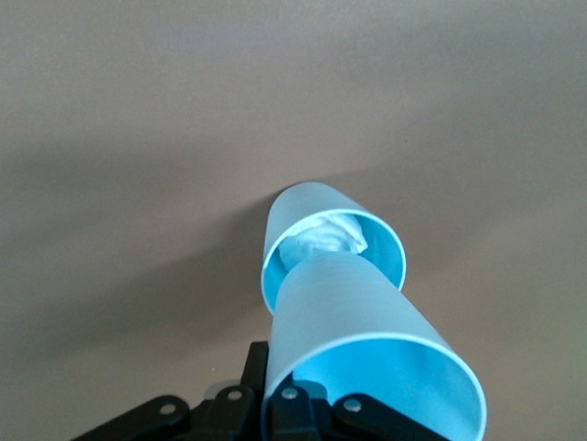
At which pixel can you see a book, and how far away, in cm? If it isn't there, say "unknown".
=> unknown
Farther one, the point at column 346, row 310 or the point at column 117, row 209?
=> point at column 117, row 209
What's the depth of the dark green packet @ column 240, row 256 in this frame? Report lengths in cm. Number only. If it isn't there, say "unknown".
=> unknown
